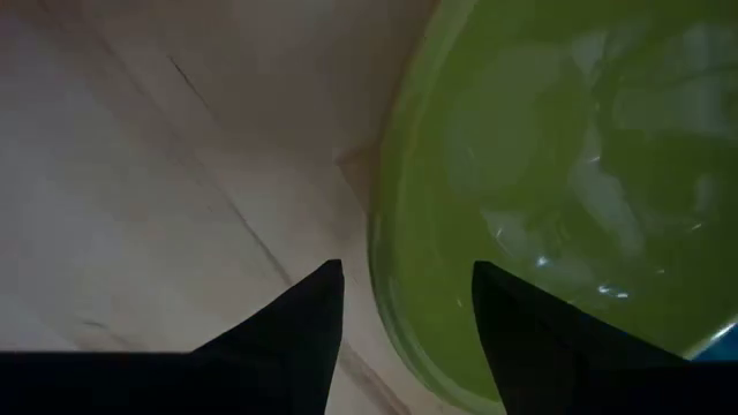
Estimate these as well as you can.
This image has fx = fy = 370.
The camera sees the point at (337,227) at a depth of 18 cm.
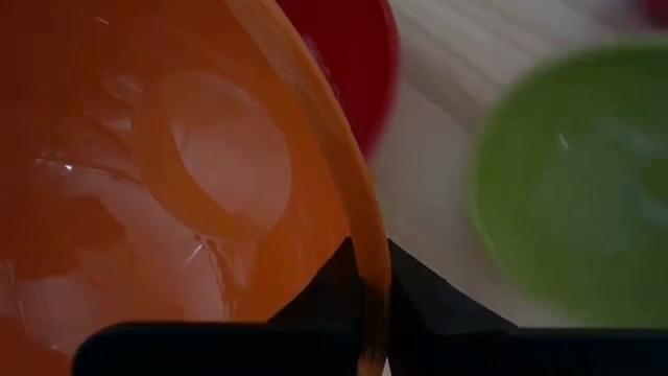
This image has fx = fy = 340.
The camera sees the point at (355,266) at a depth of 8 cm.
